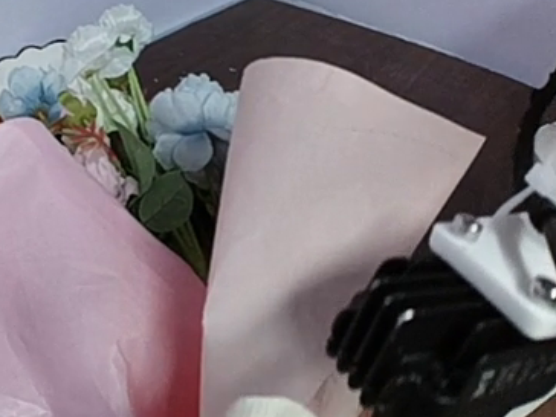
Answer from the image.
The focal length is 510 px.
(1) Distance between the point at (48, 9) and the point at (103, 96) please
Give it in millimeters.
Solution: 221
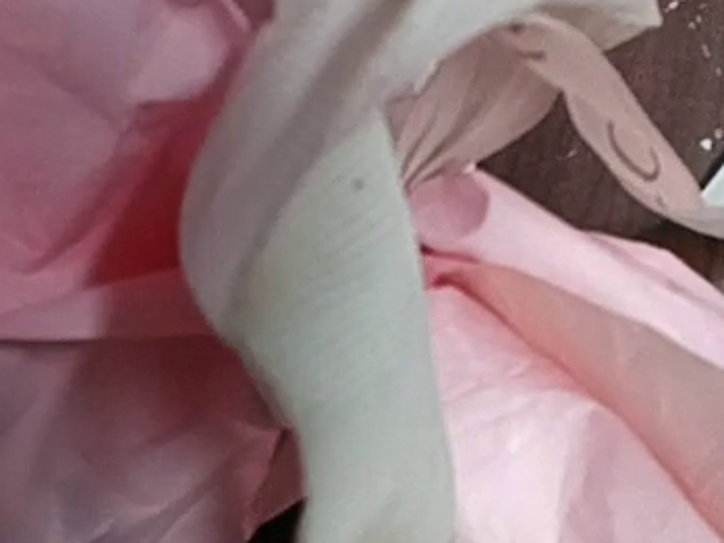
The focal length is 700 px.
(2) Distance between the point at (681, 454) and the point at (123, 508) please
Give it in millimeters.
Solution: 66
